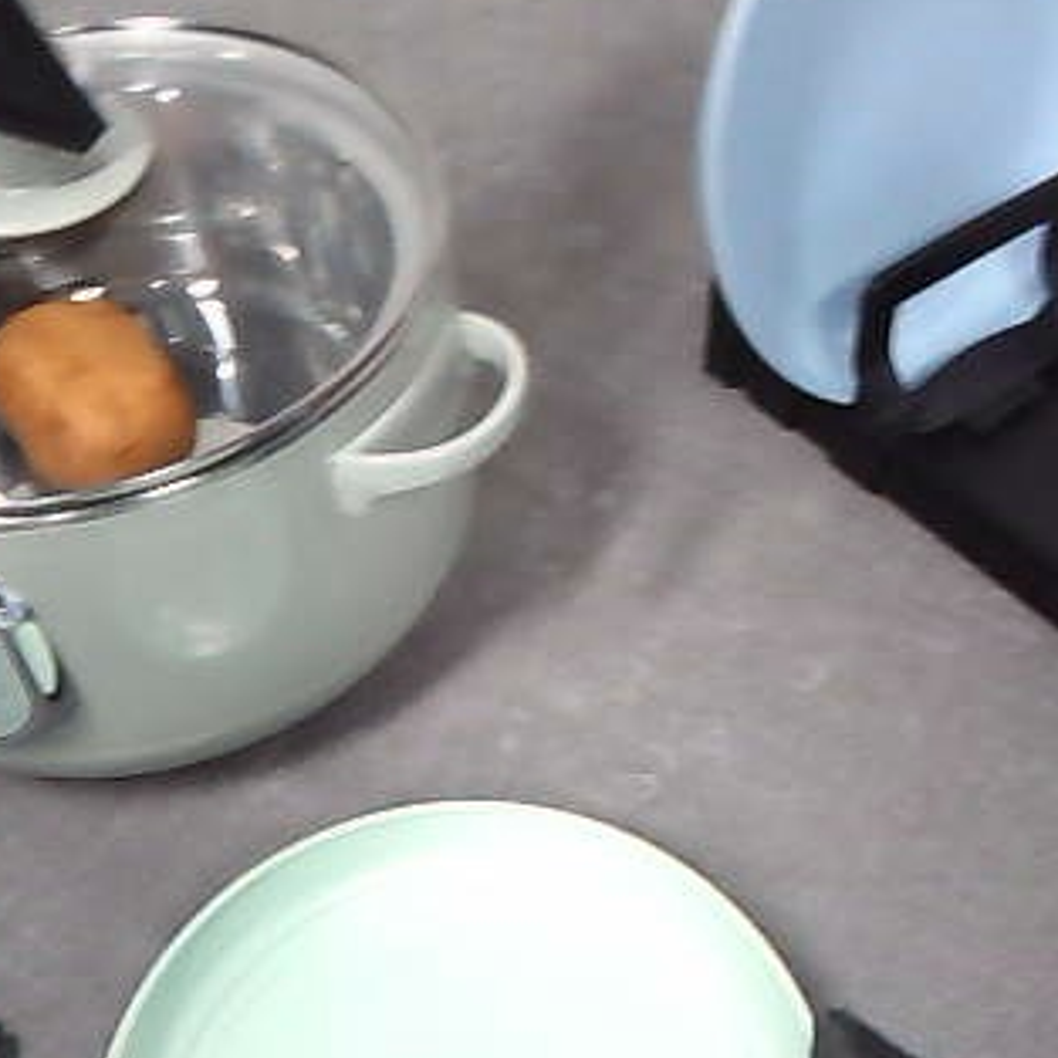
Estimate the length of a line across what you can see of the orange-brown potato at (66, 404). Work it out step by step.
True size ~ 6.0 cm
Endpoints: (11, 435), (164, 349)
Apparent size = sqrt((164 - 11)**2 + (435 - 349)**2) = 176 px
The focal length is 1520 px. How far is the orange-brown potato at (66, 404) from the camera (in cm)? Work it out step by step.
Distance = focal length * true size / apparent size = 1520 * 6.0 / 176 = 51.8 cm
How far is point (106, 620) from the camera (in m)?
0.432
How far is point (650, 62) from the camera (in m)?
0.758
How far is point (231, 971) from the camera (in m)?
0.452
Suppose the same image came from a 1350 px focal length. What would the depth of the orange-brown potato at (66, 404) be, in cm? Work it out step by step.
Distance = focal length * true size / apparent size = 1350 * 6.0 / 176 = 46.0 cm
